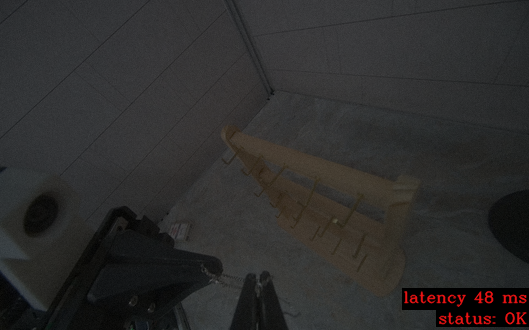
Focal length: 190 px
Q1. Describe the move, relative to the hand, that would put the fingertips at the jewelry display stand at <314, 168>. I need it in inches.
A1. 2.1 to the right / 0.5 up / 3.9 forward

